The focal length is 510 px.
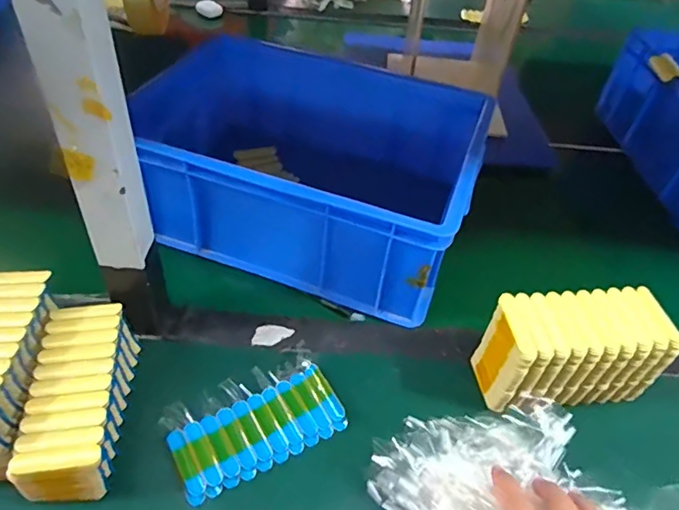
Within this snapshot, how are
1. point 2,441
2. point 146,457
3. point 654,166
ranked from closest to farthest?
point 2,441, point 146,457, point 654,166

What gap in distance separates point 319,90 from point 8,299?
498mm

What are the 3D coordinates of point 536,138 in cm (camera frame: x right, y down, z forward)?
(32.7, -19.4, 87.4)

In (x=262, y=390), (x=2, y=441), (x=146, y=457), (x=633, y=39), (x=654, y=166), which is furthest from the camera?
(x=633, y=39)

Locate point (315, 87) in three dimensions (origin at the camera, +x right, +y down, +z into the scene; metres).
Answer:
(-0.036, -0.245, 0.757)

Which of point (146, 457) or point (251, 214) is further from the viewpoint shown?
point (251, 214)

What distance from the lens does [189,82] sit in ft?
2.26

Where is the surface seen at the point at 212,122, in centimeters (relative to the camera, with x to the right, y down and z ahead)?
(-18.3, -19.0, 73.9)

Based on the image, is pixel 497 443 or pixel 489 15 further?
pixel 489 15

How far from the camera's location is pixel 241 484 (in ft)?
1.41

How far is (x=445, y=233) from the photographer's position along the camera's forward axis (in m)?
0.48

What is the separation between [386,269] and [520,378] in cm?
16.1

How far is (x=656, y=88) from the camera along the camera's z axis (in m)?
0.83

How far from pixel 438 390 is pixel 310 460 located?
0.485ft

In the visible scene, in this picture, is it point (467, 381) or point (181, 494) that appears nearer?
point (181, 494)

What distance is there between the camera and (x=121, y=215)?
0.42 metres

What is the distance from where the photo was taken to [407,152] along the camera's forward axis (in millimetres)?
796

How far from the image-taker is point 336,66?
0.73 m

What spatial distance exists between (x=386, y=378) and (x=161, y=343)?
0.23m

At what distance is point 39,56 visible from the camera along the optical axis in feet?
1.09

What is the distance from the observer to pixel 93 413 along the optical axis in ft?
1.30

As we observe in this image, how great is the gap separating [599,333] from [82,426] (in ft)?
1.43

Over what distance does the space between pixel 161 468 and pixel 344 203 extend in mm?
287
